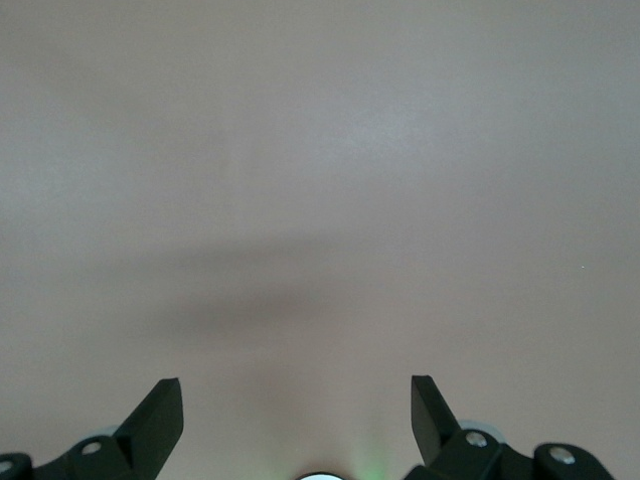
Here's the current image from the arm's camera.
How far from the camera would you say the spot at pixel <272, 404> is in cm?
69.9
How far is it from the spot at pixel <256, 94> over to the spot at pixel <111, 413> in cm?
62.5
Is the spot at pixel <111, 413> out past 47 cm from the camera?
yes
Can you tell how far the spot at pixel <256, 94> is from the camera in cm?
61.4
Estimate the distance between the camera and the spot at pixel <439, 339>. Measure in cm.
67.0
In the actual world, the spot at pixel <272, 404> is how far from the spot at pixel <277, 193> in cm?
37.7
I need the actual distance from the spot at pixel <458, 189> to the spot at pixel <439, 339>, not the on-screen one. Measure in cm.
25.8
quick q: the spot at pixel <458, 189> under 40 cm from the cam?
no
